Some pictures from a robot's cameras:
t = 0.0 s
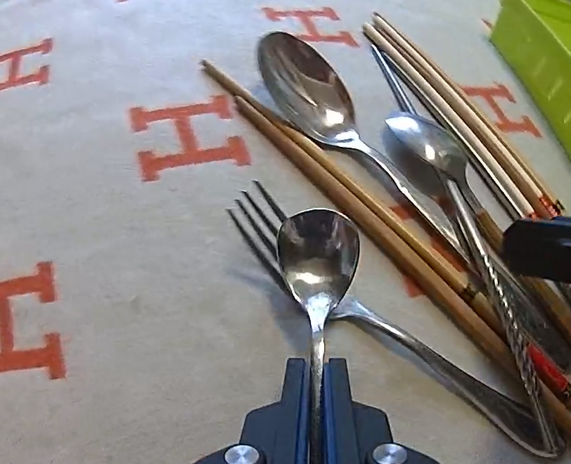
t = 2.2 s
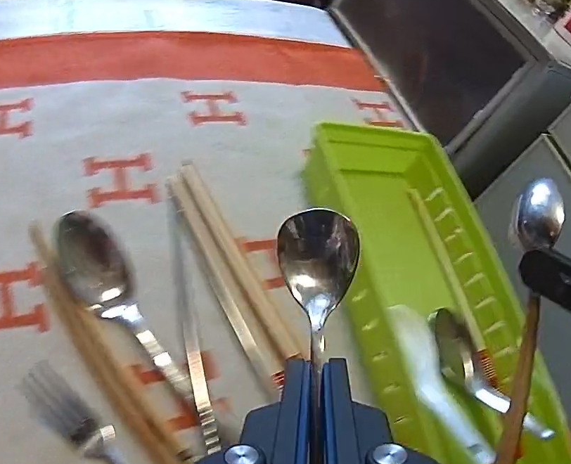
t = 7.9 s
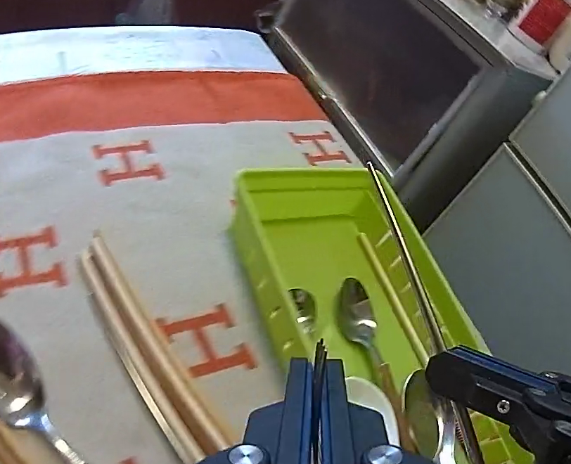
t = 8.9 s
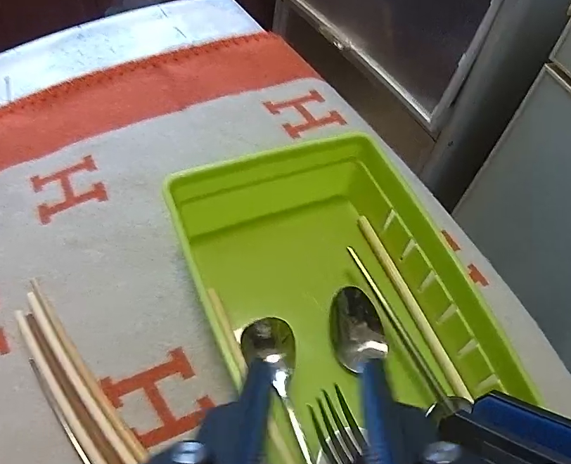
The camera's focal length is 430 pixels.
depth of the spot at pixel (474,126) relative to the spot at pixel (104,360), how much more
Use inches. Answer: About 17.6 inches
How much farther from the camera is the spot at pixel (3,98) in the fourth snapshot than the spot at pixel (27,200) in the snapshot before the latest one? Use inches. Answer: 2.0 inches
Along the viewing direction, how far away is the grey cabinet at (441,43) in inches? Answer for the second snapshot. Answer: About 30.2 inches
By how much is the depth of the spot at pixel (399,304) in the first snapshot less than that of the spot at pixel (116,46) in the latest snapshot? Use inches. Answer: 7.6 inches
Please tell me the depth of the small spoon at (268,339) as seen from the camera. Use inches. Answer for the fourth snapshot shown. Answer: About 7.7 inches
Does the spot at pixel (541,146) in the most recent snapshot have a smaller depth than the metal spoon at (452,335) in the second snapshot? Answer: No
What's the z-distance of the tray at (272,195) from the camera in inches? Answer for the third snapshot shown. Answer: About 11.6 inches
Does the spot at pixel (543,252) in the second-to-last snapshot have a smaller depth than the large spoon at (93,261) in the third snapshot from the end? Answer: No
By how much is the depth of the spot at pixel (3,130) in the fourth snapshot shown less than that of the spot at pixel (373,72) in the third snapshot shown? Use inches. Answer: 20.7 inches
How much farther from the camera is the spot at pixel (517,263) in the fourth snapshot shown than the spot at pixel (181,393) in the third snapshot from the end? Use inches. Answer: 16.1 inches
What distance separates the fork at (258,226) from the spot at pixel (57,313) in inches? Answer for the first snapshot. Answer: About 3.3 inches
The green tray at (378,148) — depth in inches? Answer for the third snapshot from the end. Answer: About 13.7 inches
